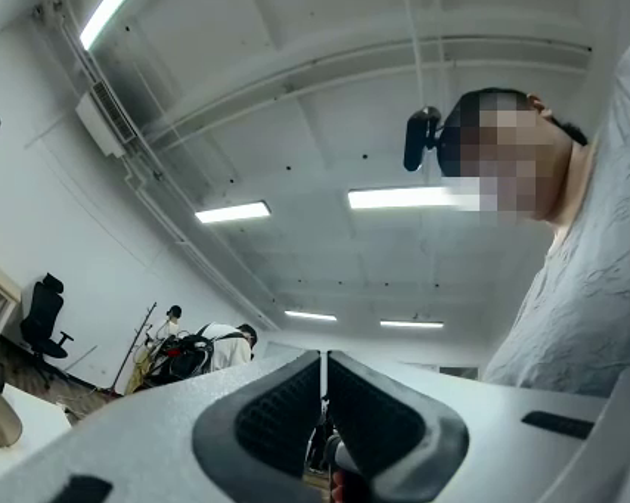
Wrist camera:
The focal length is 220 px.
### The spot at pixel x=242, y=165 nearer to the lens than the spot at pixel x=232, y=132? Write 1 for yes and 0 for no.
0

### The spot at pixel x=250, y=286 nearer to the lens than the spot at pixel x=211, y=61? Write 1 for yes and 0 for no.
0

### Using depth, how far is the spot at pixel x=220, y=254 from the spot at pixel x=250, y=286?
1.26m

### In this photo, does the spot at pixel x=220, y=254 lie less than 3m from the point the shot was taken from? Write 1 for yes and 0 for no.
0

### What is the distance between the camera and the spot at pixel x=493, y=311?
3.97m

